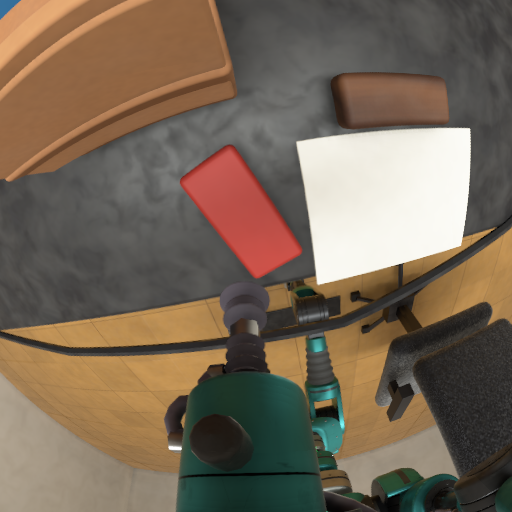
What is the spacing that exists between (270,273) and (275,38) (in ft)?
0.775

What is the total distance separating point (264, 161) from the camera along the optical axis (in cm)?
21.5

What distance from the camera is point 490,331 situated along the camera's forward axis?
1.944ft

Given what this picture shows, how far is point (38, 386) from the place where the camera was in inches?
72.09

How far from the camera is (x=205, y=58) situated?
0.075 metres

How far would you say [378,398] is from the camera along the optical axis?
95.2 cm

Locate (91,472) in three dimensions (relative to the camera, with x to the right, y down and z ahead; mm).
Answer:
(-2848, 3748, 2491)

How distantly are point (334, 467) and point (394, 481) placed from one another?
7.22 inches

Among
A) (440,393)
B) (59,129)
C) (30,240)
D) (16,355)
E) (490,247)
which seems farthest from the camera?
(16,355)

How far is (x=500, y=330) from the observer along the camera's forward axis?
0.573m

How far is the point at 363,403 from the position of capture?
198.1cm

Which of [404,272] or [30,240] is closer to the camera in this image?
[30,240]

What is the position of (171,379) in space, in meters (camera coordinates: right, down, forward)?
(-0.608, 0.889, 1.586)

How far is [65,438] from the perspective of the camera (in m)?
2.404

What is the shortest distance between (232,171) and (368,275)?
1.177 metres

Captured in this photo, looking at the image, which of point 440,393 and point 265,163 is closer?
point 265,163

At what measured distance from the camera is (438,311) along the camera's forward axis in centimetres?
140.5

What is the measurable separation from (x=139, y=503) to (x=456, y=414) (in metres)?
5.755

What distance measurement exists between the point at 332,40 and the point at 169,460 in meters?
4.616

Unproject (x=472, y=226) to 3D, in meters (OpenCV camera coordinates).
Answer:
(0.301, -0.041, 0.256)

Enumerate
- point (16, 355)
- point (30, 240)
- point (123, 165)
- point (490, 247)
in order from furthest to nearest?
1. point (16, 355)
2. point (490, 247)
3. point (30, 240)
4. point (123, 165)

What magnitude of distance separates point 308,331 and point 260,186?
0.193 metres

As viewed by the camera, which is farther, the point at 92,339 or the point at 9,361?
the point at 9,361
